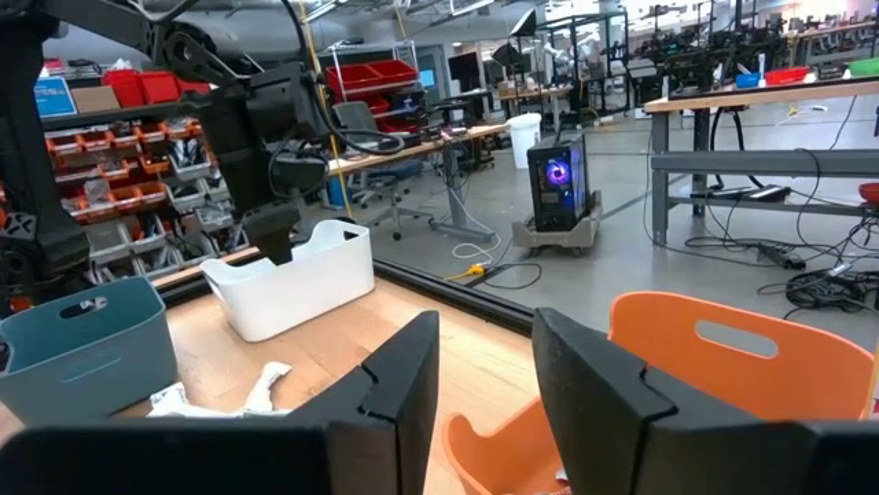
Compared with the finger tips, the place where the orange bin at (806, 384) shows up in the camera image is lower.
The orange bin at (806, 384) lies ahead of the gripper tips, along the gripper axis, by 11 centimeters.
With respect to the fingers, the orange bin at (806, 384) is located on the right.
